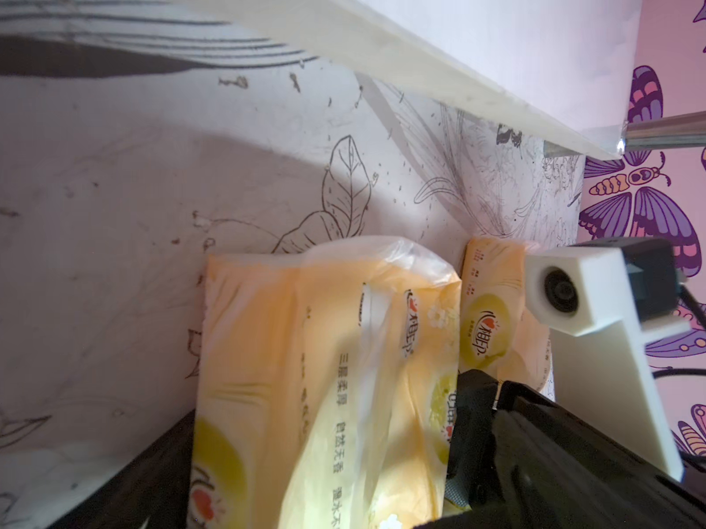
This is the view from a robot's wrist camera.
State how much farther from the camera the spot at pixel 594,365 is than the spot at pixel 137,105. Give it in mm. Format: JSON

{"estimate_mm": 35}

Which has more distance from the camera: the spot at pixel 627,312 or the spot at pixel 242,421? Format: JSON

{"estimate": "spot at pixel 627,312"}

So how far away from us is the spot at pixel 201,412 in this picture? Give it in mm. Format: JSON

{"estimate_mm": 83}

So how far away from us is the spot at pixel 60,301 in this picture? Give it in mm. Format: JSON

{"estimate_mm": 70}

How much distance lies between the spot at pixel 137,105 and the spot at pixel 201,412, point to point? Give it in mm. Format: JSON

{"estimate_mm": 78}

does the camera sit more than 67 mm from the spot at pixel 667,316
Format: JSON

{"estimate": true}

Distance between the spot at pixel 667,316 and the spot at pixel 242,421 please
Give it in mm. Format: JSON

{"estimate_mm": 145}

